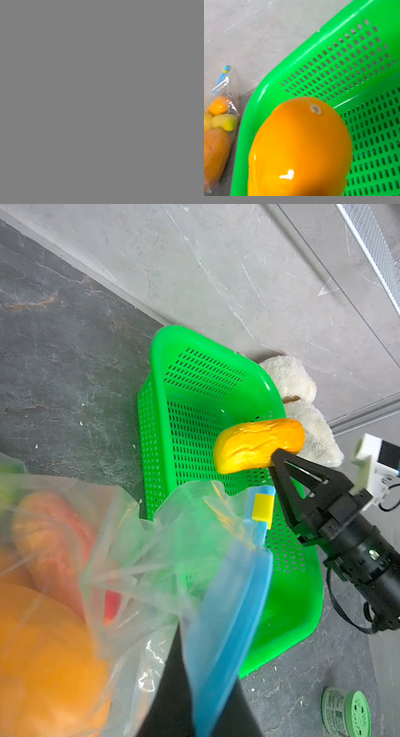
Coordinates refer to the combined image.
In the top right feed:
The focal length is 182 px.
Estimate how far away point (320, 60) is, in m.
0.21
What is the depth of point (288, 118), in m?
0.09
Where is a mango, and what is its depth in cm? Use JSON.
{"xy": [298, 158], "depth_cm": 8.1}
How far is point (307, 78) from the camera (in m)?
0.24
